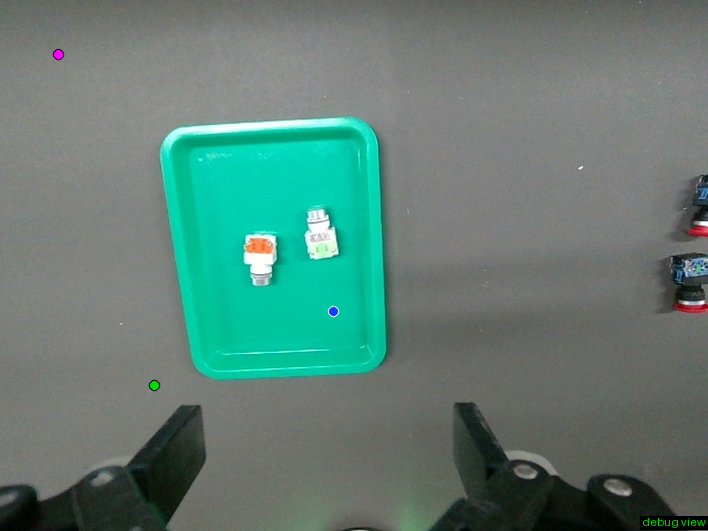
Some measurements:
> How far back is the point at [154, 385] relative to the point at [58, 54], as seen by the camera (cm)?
approximately 10.5 cm
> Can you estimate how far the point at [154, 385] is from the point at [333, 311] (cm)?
approximately 28.6 cm
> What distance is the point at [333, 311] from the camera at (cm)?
approximately 59.0 cm
